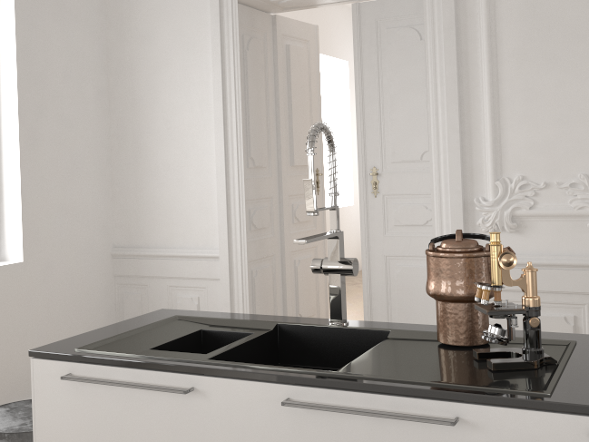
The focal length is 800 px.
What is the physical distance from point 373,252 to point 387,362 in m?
3.49

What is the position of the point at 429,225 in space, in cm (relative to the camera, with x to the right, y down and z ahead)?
(86, 2, 521)

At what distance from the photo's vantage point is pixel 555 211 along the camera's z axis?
14.2 feet

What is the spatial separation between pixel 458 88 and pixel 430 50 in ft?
0.90

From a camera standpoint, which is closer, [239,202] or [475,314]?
[475,314]

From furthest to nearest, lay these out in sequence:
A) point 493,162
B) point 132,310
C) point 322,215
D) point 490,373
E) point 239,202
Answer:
1. point 322,215
2. point 132,310
3. point 239,202
4. point 493,162
5. point 490,373

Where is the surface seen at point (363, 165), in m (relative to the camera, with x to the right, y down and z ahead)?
(0.46, -0.37, 5.35)

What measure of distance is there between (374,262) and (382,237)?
180 mm

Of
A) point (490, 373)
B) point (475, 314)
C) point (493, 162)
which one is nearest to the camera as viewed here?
point (490, 373)

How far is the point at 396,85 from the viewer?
205 inches

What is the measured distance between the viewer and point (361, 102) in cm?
533

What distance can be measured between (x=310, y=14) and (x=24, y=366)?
5380mm

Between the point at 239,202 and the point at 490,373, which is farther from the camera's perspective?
the point at 239,202

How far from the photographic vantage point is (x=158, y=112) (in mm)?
5342

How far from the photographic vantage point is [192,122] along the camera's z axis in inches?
206

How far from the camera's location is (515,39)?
14.3ft

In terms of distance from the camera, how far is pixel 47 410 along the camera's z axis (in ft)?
6.85

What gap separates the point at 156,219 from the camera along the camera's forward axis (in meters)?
5.41

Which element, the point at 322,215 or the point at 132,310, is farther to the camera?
the point at 322,215

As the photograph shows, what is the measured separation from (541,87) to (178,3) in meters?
2.38

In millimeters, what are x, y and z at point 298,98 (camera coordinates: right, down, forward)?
(26, -892, 5803)

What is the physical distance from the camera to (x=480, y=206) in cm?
448

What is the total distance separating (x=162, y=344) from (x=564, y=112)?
2.90 metres
